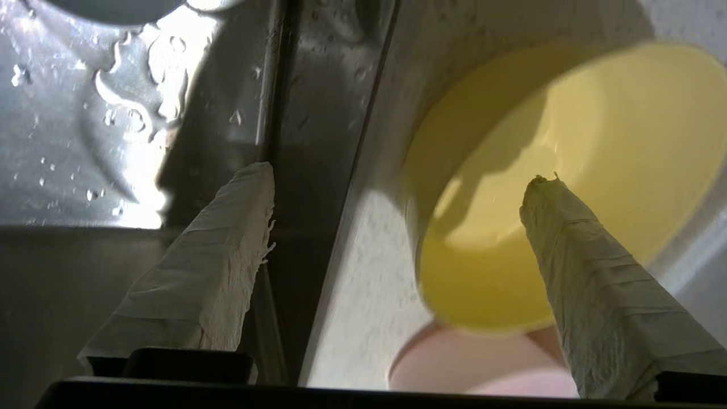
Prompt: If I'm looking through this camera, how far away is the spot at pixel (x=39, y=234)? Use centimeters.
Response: The range from the camera to the spot at pixel (x=39, y=234) is 33.6 cm.

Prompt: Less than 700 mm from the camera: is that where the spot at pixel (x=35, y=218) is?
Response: Yes

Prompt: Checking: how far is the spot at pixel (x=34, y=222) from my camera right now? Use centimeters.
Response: The spot at pixel (x=34, y=222) sits 33.2 cm from the camera.

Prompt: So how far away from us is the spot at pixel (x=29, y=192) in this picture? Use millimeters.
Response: The camera is separated from the spot at pixel (x=29, y=192) by 315 mm.

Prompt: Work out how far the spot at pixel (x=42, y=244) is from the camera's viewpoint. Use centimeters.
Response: The camera sees the spot at pixel (x=42, y=244) at a depth of 33.4 cm.

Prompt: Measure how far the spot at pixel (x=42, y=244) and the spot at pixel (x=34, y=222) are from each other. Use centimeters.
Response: distance from the spot at pixel (x=42, y=244) to the spot at pixel (x=34, y=222) is roughly 2.1 cm

